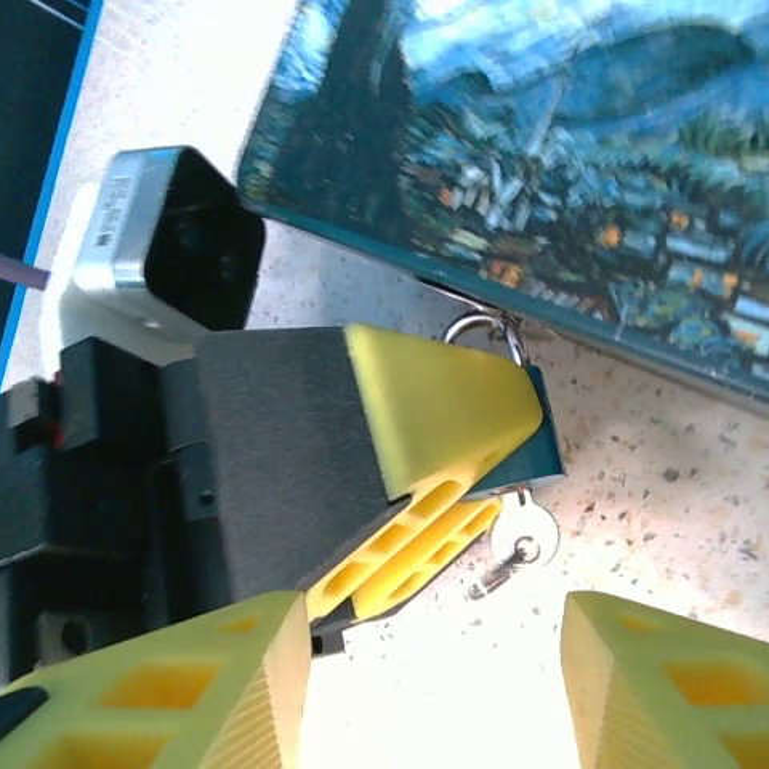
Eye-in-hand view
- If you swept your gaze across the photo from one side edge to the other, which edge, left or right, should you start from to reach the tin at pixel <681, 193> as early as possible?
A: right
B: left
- A: right
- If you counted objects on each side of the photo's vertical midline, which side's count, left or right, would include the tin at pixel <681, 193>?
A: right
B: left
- A: right
